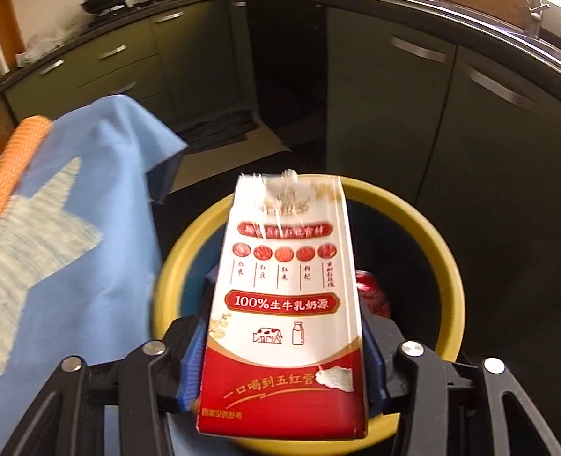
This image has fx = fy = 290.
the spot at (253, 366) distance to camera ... 8.4 cm
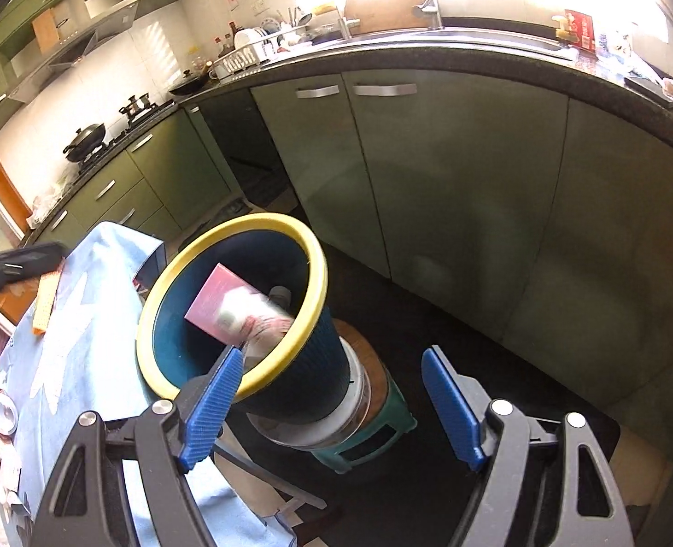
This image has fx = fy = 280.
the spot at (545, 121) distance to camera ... 25.1 cm
